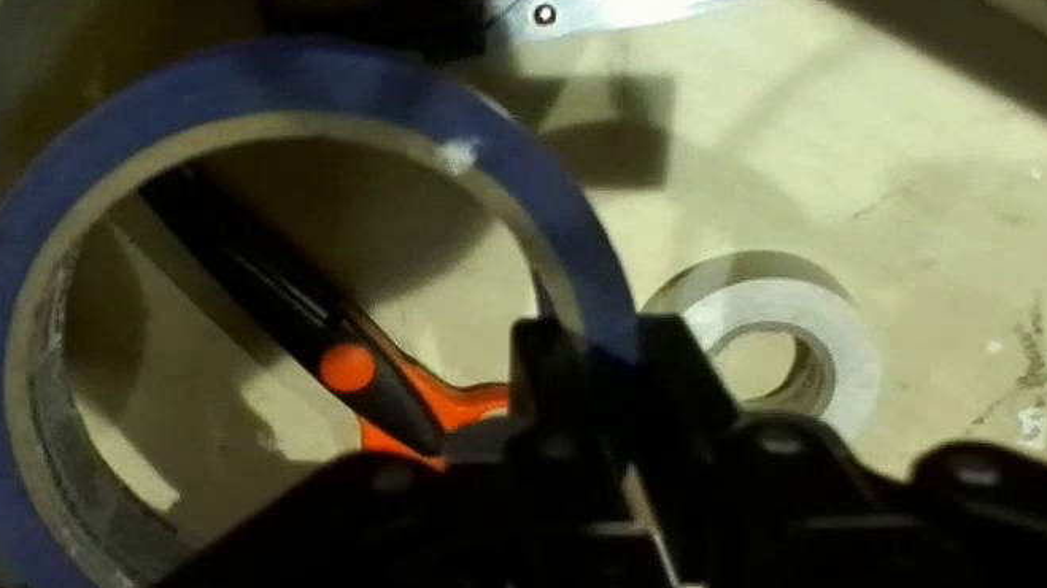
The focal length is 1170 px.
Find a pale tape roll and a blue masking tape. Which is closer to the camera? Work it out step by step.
Pale tape roll: pixel (737, 294), depth ≈ 29.8 cm
Blue masking tape: pixel (286, 88), depth ≈ 15.7 cm
Comparison: 15.7 < 29.8
Closer: blue masking tape
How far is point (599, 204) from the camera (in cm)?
30.7
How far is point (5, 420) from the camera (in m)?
0.163
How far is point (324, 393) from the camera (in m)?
0.337
